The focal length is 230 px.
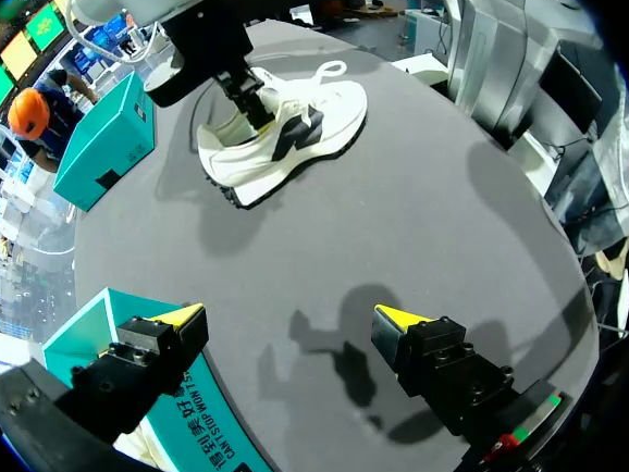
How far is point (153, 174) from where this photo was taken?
39.7 centimetres

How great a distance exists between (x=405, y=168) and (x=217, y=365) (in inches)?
15.37

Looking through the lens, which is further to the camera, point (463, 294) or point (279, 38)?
point (279, 38)

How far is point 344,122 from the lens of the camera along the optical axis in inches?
12.44

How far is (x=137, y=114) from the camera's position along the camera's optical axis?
38.4cm

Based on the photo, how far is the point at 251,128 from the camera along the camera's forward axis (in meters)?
0.318

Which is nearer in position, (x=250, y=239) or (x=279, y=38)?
(x=250, y=239)

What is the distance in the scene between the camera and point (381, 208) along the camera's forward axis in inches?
11.95

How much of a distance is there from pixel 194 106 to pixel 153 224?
34.1 cm

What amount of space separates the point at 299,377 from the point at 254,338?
7.6cm

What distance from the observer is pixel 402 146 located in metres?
0.335

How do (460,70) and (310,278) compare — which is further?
(460,70)

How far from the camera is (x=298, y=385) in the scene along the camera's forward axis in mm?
236

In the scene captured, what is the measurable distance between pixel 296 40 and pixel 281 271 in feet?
2.343

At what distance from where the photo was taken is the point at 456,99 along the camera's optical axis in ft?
1.907

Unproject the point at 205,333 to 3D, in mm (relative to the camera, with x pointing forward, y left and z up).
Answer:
(106, 58, -53)

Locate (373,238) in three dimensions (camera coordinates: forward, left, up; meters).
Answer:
(0.290, -0.076, -0.004)
